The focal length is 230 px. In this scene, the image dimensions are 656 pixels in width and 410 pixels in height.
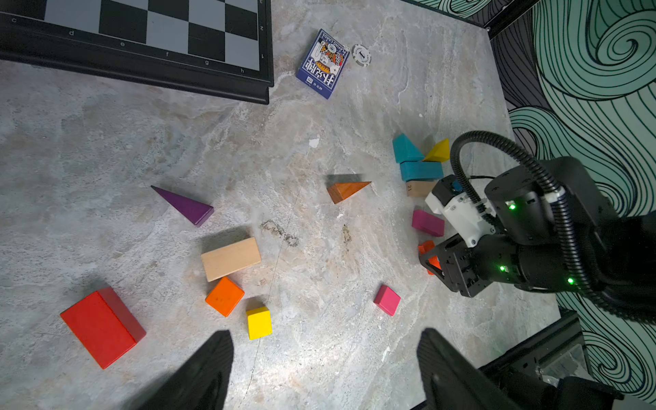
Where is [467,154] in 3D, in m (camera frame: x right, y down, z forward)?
(0.307, -0.108, 0.488)

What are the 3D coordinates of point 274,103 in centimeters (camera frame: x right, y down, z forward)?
(-7.1, -14.4, 33.5)

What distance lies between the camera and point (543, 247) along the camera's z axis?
0.785ft

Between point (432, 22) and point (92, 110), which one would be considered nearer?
point (92, 110)

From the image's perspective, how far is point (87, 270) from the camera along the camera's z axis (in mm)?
228

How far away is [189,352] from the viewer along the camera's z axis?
0.817 ft

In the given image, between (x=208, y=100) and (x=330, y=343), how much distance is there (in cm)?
34.2

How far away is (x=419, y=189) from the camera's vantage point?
401 millimetres

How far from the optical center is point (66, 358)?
213 millimetres

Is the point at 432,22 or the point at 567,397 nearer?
the point at 567,397

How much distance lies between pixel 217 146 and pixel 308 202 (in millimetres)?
137

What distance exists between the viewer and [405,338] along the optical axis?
0.357 metres

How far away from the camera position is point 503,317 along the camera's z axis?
1.482ft

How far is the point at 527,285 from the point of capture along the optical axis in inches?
10.24

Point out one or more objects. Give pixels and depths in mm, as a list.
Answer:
- purple wedge [185, 207]: 246 mm

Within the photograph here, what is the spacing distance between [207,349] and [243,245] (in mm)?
187

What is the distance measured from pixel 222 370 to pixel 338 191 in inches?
10.13

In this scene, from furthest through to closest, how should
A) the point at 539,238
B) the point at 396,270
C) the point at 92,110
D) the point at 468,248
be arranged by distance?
the point at 396,270
the point at 468,248
the point at 92,110
the point at 539,238
